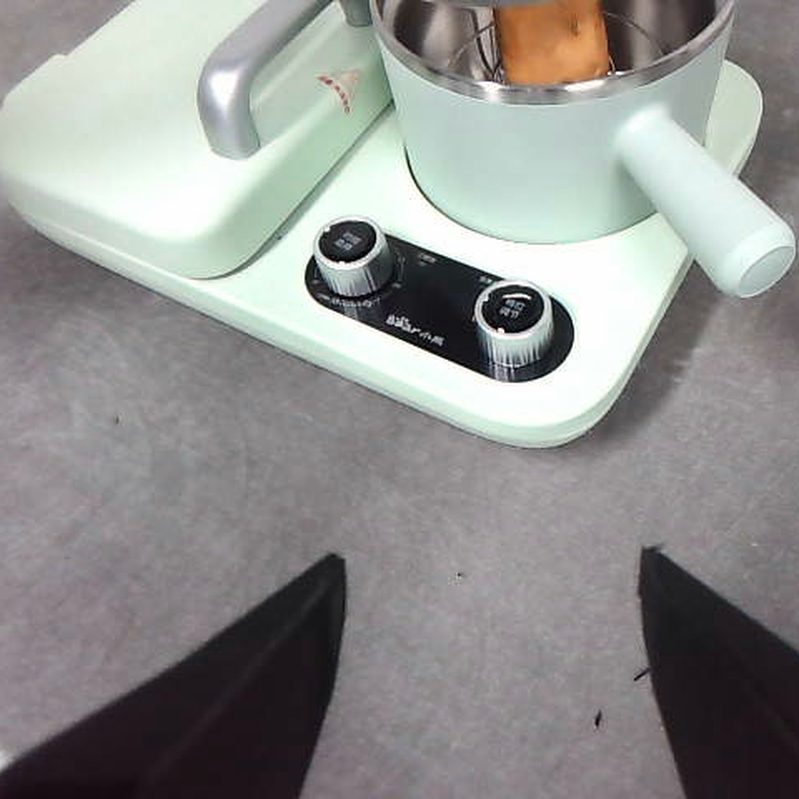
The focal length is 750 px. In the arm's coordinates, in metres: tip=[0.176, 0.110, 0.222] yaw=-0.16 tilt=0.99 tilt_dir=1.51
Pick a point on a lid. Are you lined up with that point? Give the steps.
Lid: pixel (95, 145)
Spot straight below the gripper: (558, 775)
Error right in the picture ≈ -0.208 m
Error up in the picture ≈ 0.264 m
Picture right, in the arm's axes = (cos(yaw), sin(yaw)) = (cos(-0.16), sin(-0.16)) = (0.987, -0.159)
Picture up, in the arm's axes = (-sin(yaw), cos(yaw)) = (0.159, 0.987)
Move = error right × picture right + error up × picture up = -0.208 × (0.987, -0.159) + 0.264 × (0.159, 0.987) = (-0.163, 0.294) m
Target = tip + move = (0.176, 0.110) + (-0.163, 0.294) = (0.013, 0.404) m
Distance to move = √((-0.163)² + 0.294²) = 0.336 m
Lined up (within 0.02 m)? 0.336 ≥ 0.02, so no
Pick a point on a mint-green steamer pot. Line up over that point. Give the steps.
Mint-green steamer pot: pixel (568, 162)
Spot straight below the gripper: (558, 775)
Error right in the picture ≈ 0.020 m
Error up in the picture ≈ 0.214 m
Picture right, in the arm's axes = (cos(yaw), sin(yaw)) = (cos(-0.16), sin(-0.16)) = (0.987, -0.159)
Picture up, in the arm's axes = (-sin(yaw), cos(yaw)) = (0.159, 0.987)
Move = error right × picture right + error up × picture up = 0.020 × (0.987, -0.159) + 0.214 × (0.159, 0.987) = (0.054, 0.208) m
Target = tip + move = (0.176, 0.110) + (0.054, 0.208) = (0.230, 0.318) m
Distance to move = √(0.054² + 0.208²) = 0.215 m
Lined up to begin with (within 0.02 m)? 0.215 ≥ 0.02, so no
